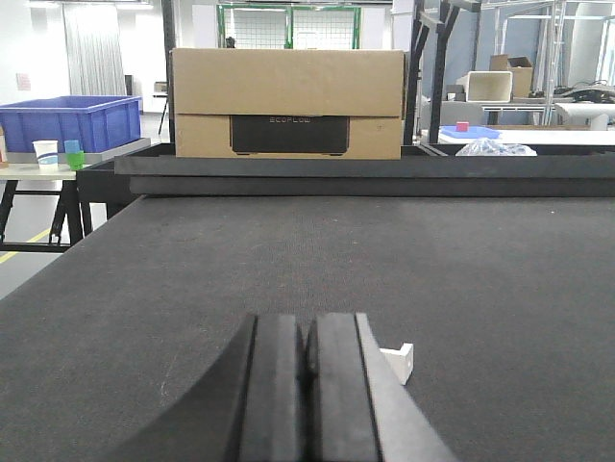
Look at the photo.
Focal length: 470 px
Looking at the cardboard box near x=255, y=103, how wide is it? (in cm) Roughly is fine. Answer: 21
